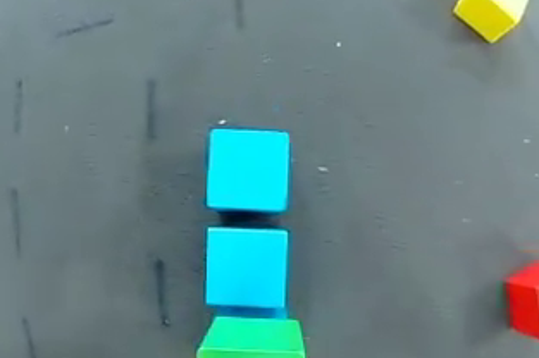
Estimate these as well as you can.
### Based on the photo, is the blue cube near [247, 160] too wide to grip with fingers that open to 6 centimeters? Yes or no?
no

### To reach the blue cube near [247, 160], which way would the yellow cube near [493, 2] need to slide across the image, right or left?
left

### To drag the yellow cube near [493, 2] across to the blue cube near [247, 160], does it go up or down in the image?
down

